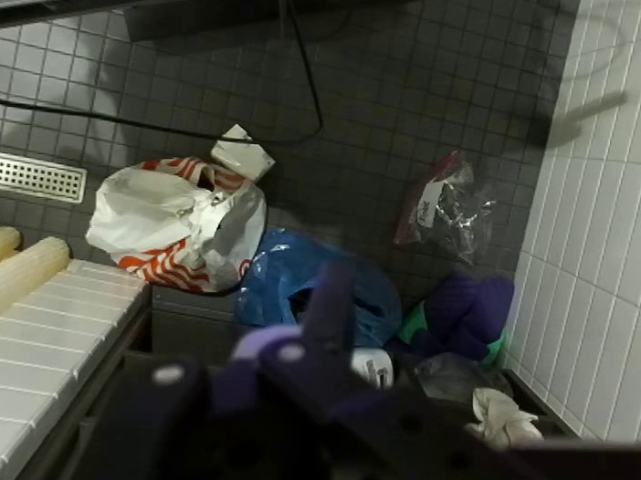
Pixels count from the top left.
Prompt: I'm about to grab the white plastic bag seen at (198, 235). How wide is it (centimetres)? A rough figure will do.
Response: roughly 32 centimetres

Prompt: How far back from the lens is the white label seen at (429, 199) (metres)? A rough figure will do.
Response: That's 1.45 metres.

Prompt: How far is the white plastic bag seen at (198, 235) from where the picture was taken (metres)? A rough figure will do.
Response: 1.10 metres or so.

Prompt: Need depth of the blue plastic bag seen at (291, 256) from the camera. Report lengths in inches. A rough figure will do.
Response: Maybe 52 inches.

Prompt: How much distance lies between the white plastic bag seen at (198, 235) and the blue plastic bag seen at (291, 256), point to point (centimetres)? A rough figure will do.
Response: ~25 centimetres

